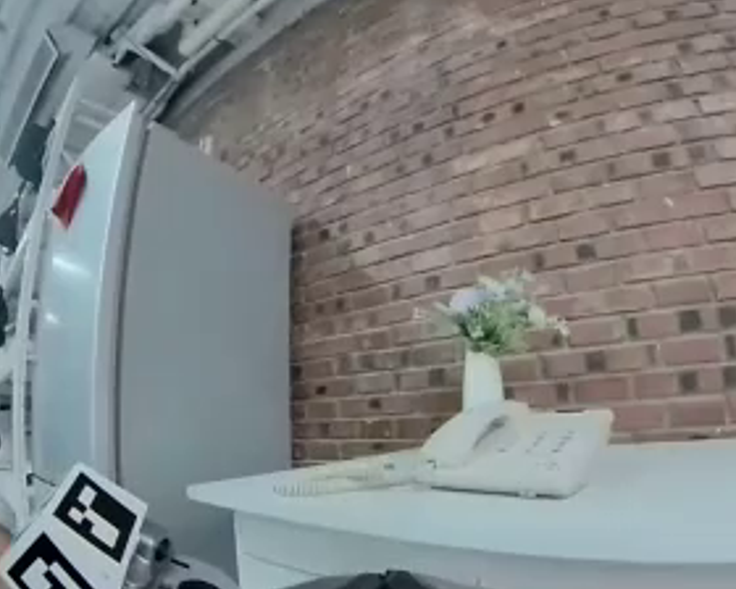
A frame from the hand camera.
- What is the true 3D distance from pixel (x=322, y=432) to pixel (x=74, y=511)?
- 94 centimeters
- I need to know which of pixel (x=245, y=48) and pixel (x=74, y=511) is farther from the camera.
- pixel (x=245, y=48)
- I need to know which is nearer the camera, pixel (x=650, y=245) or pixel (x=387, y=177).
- pixel (x=650, y=245)
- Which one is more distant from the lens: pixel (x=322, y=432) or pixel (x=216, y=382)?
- pixel (x=322, y=432)
